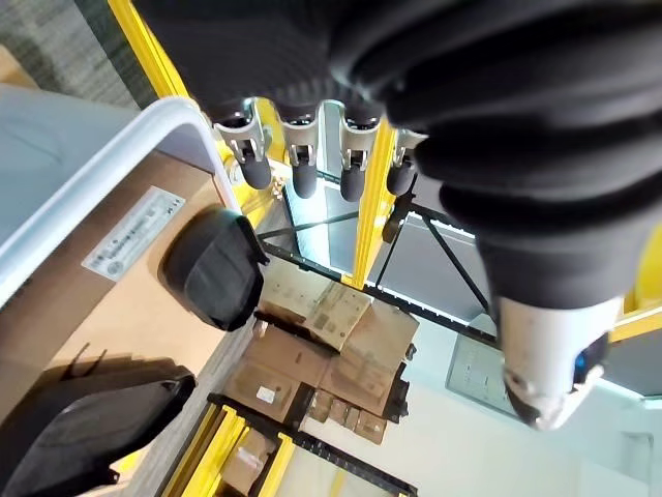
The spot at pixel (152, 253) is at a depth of 382 mm.
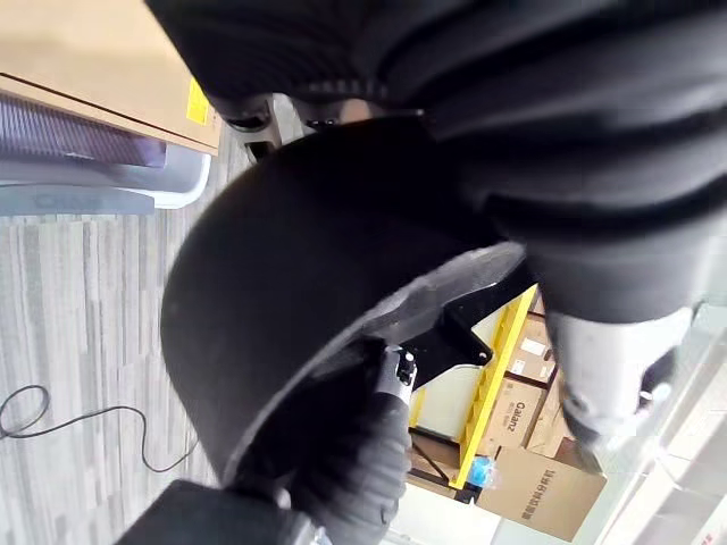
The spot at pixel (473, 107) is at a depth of 61 mm.
